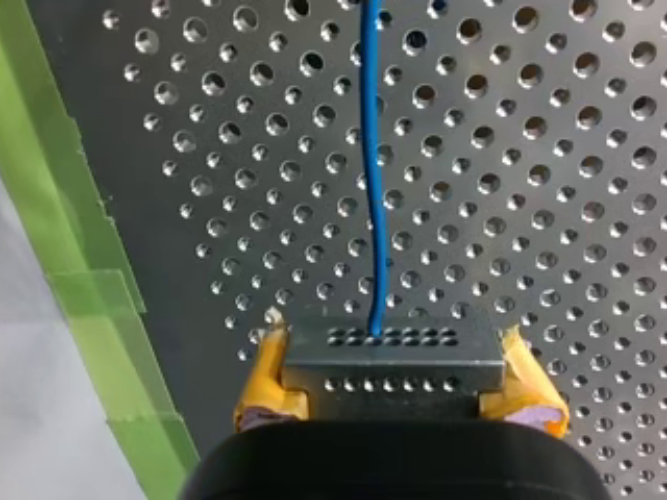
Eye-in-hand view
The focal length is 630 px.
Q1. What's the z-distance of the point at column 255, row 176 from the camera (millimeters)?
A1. 269 mm

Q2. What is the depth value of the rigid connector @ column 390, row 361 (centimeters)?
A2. 11.5 cm

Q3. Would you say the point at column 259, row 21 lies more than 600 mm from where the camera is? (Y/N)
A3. N

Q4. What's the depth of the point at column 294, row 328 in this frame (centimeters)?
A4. 12.9 cm

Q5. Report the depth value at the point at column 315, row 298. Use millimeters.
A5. 295 mm

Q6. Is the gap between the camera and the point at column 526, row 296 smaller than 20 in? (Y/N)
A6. Y

